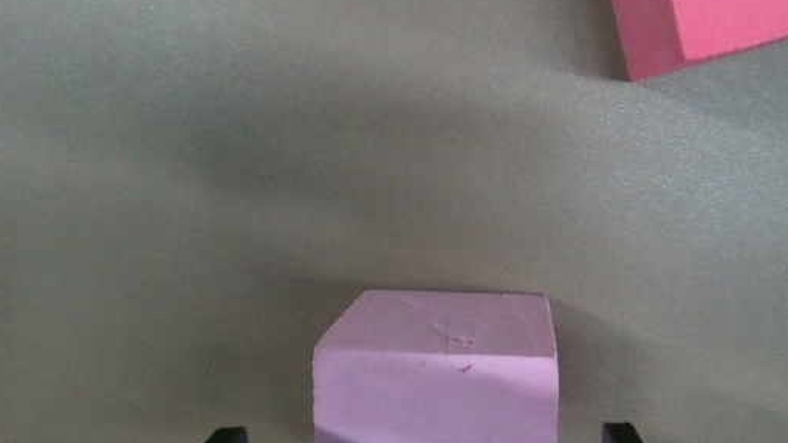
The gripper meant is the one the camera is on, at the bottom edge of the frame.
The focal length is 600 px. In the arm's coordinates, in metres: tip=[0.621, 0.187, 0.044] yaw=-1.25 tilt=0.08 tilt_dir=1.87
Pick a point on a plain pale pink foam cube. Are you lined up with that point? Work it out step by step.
Plain pale pink foam cube: at (437, 383)
Spot straight below the gripper: (426, 432)
Offset right in the picture: about 0.004 m
Offset up in the picture: about 0.020 m
Picture right, in the arm's axes = (cos(yaw), sin(yaw)) = (cos(-1.25), sin(-1.25)) = (0.315, -0.949)
Picture up, in the arm's axes = (-sin(yaw), cos(yaw)) = (0.949, 0.315)
Move = offset right * picture right + offset up * picture up = 0.004 * (0.315, -0.949) + 0.020 * (0.949, 0.315) = (0.020, 0.003) m
New position = tip + move = (0.621, 0.187) + (0.020, 0.003) = (0.641, 0.190) m
Distance to move = sqrt(0.020^2 + 0.003^2) = 0.02022 m
Lined up (within 0.02 m)? 0.02022 >= 0.02, so no
